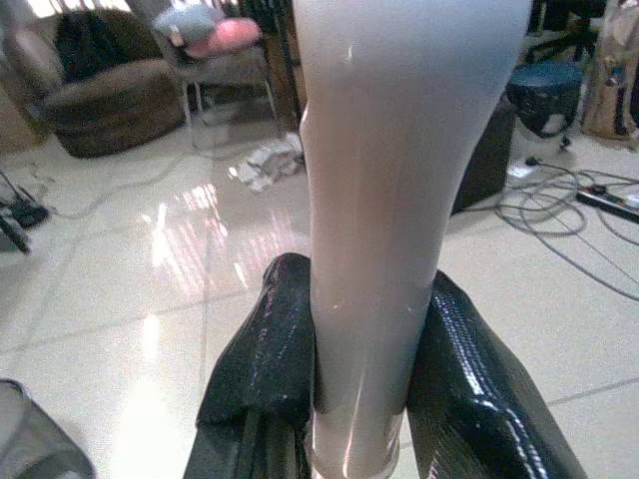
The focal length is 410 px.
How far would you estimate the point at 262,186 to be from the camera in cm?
158.2

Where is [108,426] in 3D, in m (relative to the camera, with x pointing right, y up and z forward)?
(-0.467, -0.399, 0.867)

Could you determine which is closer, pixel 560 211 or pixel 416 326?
pixel 416 326

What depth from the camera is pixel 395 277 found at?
0.06 metres

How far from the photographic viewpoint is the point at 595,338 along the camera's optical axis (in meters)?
0.86

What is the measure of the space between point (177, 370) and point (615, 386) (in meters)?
0.92

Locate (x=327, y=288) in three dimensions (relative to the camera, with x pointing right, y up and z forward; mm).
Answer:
(0, -8, 64)

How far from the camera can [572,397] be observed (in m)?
0.78

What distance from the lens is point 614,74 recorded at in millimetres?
1324

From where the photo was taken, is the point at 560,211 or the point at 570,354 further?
the point at 560,211

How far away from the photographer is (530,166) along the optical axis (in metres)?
1.34

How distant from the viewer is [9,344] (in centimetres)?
110.9

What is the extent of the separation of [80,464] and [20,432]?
0.633ft

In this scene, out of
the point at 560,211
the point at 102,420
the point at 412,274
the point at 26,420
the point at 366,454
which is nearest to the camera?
the point at 412,274

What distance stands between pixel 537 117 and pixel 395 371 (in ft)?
4.67

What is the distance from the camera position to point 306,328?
67 mm

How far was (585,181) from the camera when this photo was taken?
4.162 feet

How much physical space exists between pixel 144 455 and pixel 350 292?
93.2 centimetres

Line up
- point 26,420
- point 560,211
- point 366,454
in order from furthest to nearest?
1. point 560,211
2. point 26,420
3. point 366,454

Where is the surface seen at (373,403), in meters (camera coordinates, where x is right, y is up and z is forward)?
(0.009, -0.031, 0.077)

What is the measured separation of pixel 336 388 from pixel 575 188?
55.46 inches

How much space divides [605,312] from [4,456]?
3.746ft

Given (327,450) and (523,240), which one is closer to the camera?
(327,450)
